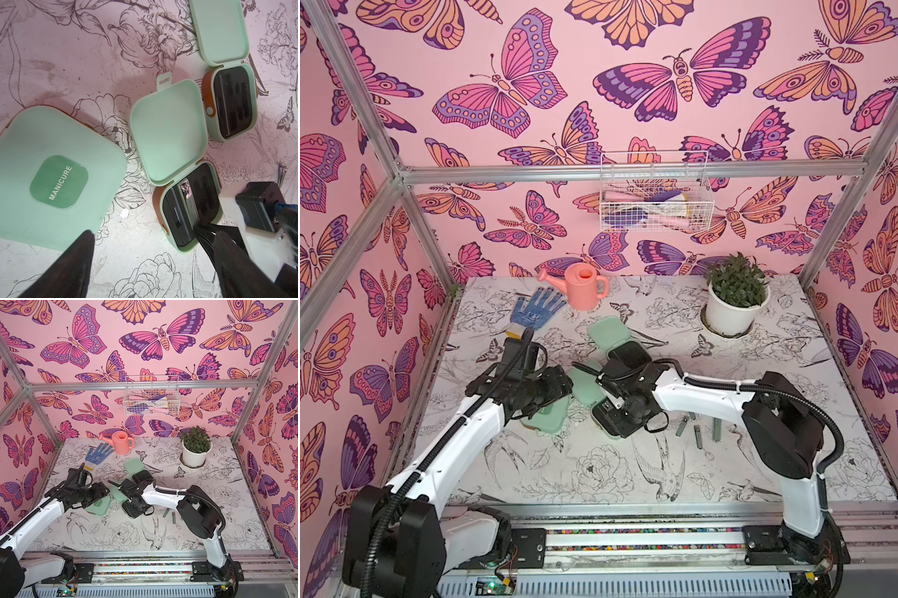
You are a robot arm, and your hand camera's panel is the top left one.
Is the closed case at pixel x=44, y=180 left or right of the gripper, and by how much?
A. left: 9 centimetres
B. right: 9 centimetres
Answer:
A.
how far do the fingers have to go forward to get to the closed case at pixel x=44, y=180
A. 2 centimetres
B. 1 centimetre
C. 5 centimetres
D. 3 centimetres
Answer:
C.
